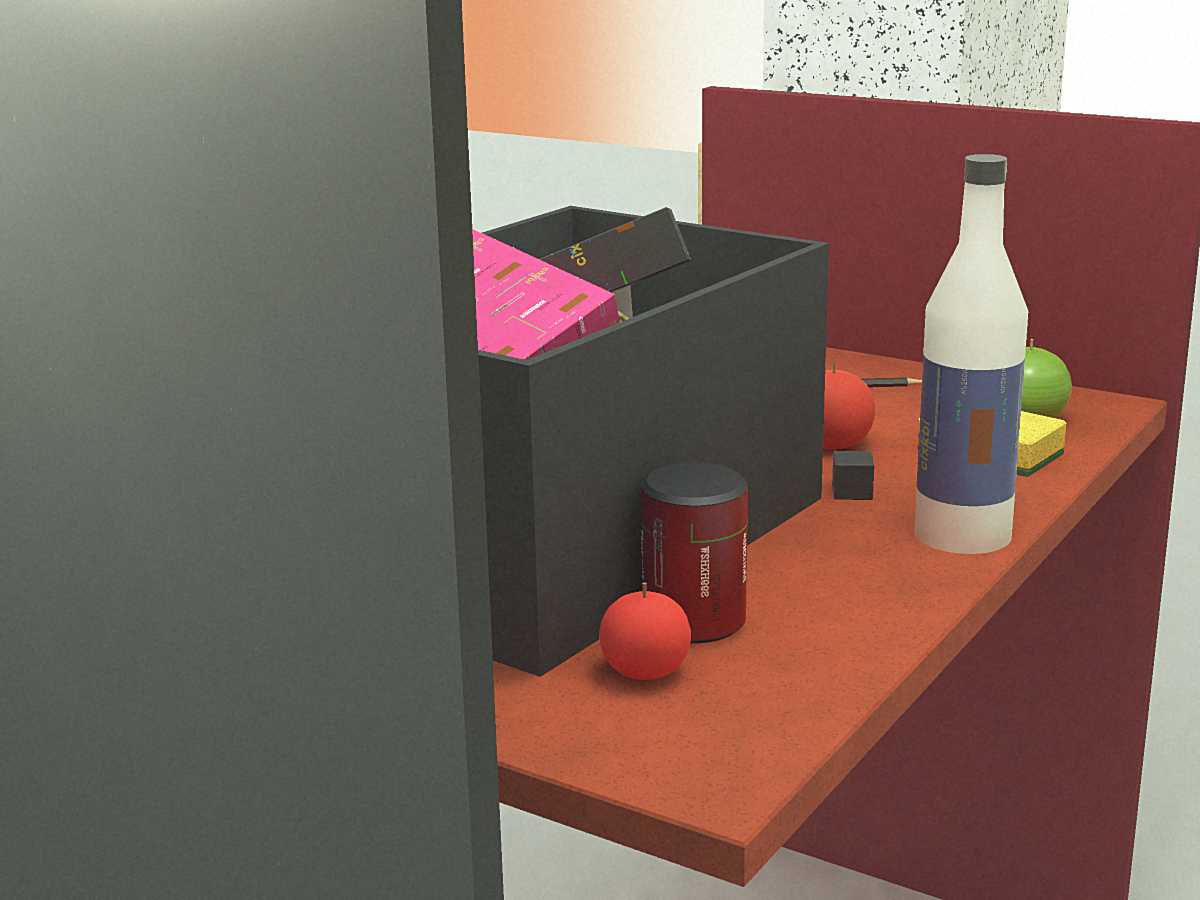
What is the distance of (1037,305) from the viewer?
5.464 feet

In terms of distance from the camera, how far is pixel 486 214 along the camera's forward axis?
17.650ft

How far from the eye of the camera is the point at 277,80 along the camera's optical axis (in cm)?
60.6

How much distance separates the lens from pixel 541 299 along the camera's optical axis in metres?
1.167

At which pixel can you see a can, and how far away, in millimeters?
(697, 544), 1137 millimeters

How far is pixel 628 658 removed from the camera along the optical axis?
43.09 inches

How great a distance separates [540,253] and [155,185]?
79.9cm

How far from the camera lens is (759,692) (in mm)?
1102

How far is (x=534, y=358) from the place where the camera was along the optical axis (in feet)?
3.487

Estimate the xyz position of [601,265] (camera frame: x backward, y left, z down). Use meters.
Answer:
(-1.282, -0.001, -0.141)

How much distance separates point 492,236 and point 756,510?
0.316 m

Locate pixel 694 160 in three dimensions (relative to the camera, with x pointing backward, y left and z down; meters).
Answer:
(-6.153, -0.347, -1.064)

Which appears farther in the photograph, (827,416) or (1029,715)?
(1029,715)

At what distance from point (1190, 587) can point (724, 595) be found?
179.3 cm

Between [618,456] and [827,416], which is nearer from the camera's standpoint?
[618,456]

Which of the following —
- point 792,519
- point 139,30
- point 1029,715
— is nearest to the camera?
point 139,30

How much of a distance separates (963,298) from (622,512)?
1.003 feet

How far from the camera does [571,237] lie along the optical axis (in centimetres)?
147.6
